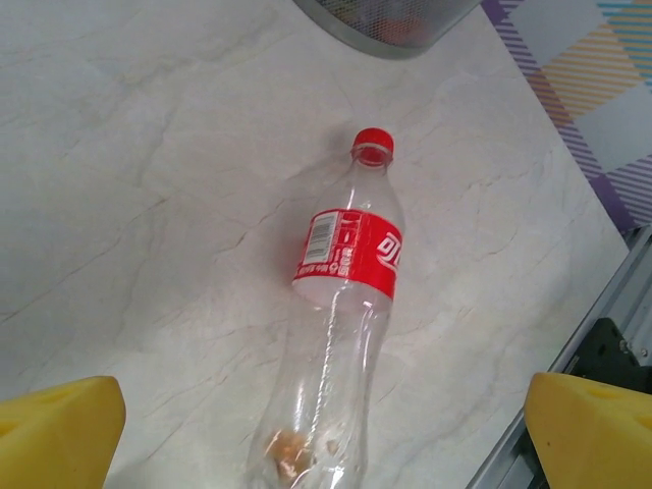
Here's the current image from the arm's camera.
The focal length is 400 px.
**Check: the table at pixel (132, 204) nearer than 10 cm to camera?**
no

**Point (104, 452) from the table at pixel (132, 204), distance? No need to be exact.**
18 cm

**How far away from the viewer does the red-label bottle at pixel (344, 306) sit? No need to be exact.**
22 cm

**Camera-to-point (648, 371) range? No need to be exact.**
33 cm

